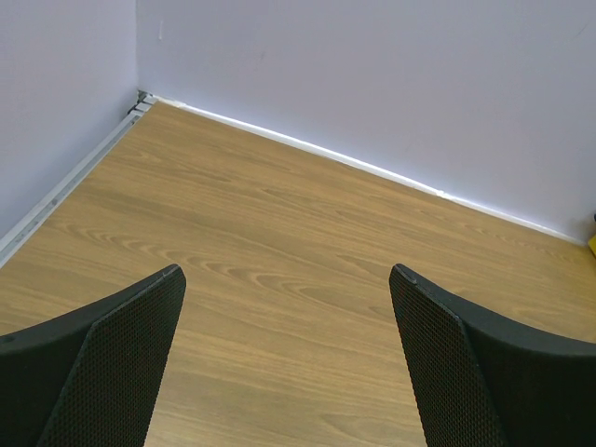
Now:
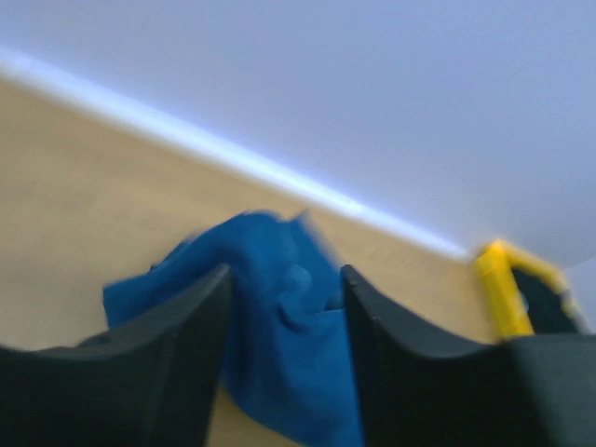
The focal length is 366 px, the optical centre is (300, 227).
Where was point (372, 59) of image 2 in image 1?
[431, 59]
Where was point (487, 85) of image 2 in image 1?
[541, 60]
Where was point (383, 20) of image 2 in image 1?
[434, 26]
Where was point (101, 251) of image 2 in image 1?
[234, 218]
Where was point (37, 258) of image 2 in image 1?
[194, 219]
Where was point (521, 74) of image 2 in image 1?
[572, 42]
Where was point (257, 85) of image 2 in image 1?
[340, 100]
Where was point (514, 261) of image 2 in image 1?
out of view
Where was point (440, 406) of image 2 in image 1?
on the gripper
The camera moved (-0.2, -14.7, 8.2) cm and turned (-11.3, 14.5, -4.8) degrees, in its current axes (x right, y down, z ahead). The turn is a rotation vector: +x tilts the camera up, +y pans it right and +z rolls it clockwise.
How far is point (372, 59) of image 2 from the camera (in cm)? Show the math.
Match in image 1: (431, 59)
Lens distortion: small
With the camera's turn undone = (431, 59) rotated by (11.3, -14.5, 4.8) degrees = (359, -15)
Disparity in y = -15 - 59 = -74 px
Pixels from centre = -15 - 227 = -242 px
Depth = (focal length · move down - pixels from centre · move ahead) / disparity = (366 · (-14.7) - (-242) · 8.2) / (-74) = (-5380.2 - (-1984.4)) / (-74) = -3395.8 / (-74) = 45.9 cm
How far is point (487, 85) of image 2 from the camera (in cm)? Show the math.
Match in image 1: (541, 60)
Lens distortion: small
With the camera's turn undone = (541, 60) rotated by (11.3, -14.5, 4.8) degrees = (457, 10)
Disparity in y = 10 - 85 = -75 px
Pixels from centre = 10 - 227 = -217 px
Depth = (focal length · move down - pixels from centre · move ahead) / disparity = (366 · (-14.7) - (-217) · 8.2) / (-75) = (-5380.2 - (-1779.4)) / (-75) = -3600.8 / (-75) = 48.0 cm
